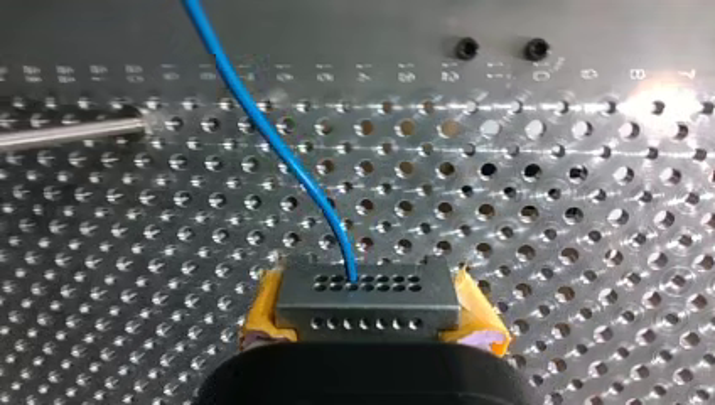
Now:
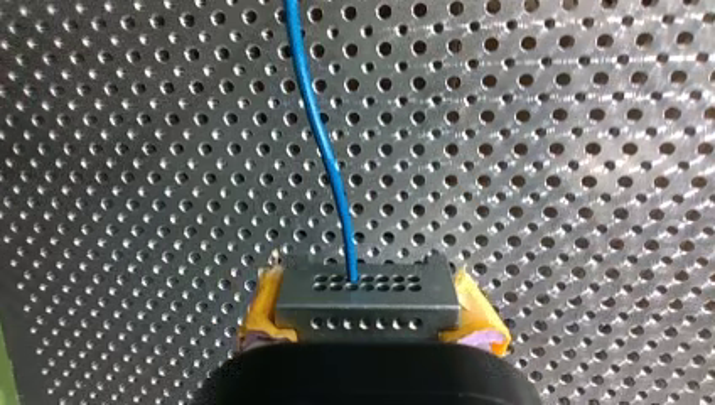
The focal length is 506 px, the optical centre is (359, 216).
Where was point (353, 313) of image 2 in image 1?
moved
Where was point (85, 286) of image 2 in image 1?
out of view
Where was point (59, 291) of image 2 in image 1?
out of view
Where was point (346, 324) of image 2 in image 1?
moved
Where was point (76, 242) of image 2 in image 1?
out of view
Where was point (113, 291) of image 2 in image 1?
out of view
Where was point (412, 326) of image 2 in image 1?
moved
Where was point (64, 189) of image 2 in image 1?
out of view
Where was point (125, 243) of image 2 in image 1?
out of view
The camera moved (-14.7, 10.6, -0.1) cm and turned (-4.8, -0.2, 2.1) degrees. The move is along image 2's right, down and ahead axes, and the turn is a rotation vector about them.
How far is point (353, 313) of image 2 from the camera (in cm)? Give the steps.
In image 1: it moved, so can't triangulate
Depth ~ 11.2 cm
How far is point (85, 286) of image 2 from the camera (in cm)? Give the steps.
In image 1: out of view, so can't triangulate
Depth ~ 39.1 cm
